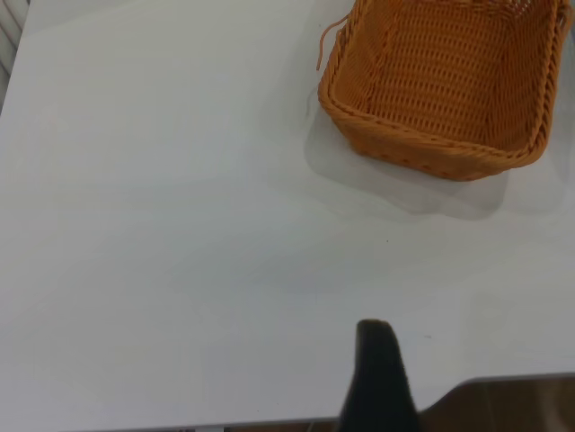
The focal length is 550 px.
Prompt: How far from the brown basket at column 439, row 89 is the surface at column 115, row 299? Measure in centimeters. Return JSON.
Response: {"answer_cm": 39.8}

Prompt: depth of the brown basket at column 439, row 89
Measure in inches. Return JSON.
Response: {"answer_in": 23.7}

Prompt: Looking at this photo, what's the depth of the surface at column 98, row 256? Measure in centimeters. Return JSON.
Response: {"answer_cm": 52.2}

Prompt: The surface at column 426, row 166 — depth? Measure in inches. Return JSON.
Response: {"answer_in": 21.4}

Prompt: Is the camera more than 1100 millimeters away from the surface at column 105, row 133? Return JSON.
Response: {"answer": false}

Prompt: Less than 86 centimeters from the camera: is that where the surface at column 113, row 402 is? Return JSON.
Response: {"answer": true}

